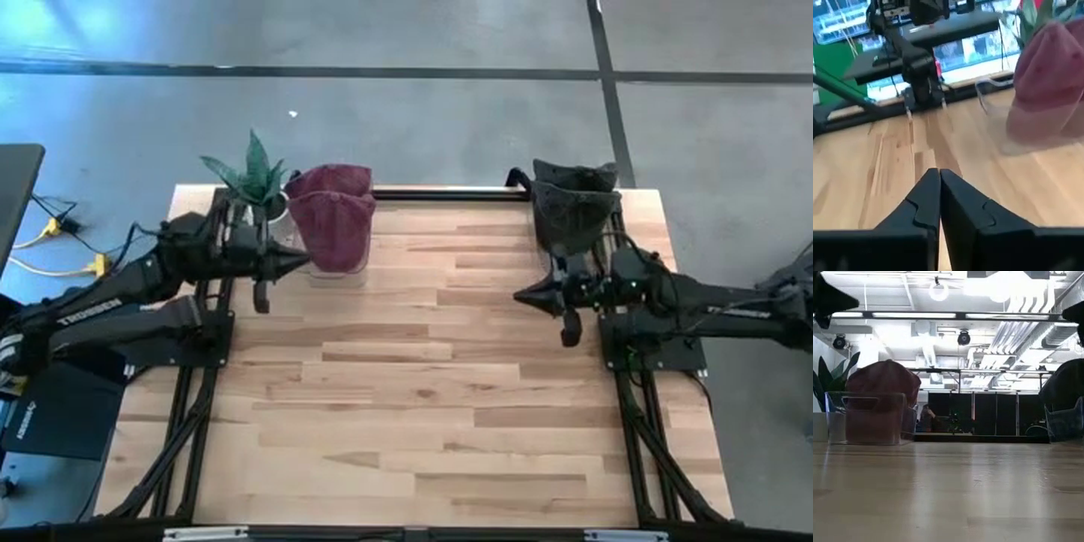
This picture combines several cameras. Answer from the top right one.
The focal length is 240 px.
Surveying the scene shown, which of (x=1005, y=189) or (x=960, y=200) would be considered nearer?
(x=960, y=200)

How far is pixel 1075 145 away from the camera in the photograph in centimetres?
46.6

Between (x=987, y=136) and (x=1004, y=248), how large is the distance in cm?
50.2

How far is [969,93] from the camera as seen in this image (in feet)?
2.422

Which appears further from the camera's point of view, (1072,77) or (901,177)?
(901,177)

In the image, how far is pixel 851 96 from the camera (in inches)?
27.34

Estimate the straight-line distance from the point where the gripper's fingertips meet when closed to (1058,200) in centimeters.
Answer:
31.0

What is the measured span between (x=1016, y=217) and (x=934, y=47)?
1101 millimetres

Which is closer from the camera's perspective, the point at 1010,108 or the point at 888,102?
the point at 1010,108

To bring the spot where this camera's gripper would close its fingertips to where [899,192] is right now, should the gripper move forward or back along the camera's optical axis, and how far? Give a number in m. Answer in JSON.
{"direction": "forward", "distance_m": 0.332}

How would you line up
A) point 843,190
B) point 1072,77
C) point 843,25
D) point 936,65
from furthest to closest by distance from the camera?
point 843,25 → point 936,65 → point 843,190 → point 1072,77

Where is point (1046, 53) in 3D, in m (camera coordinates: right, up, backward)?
(0.155, 0.131, -0.411)

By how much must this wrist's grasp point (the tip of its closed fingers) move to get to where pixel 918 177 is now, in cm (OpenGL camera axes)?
(-5.5, -6.2, -35.7)

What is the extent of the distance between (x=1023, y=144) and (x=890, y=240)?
476mm

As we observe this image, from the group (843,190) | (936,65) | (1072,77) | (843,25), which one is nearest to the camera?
(1072,77)

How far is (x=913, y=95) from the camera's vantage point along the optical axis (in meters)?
0.725

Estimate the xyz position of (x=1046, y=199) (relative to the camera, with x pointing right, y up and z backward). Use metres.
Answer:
(0.140, -0.093, -0.371)

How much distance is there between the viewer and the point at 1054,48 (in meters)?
0.399

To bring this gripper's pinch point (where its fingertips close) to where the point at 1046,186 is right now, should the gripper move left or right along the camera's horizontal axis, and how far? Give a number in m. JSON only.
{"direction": "right", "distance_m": 0.151}

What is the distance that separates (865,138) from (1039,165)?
0.439 m

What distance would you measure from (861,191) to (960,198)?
1.411 feet

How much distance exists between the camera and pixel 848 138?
677 millimetres

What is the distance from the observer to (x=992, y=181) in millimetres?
424

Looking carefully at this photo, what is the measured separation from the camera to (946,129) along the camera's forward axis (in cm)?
60.6

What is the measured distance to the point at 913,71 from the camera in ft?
2.172

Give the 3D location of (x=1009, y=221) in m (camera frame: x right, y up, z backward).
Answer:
(0.015, -0.022, -0.065)

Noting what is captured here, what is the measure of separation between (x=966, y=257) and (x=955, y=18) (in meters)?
1.345
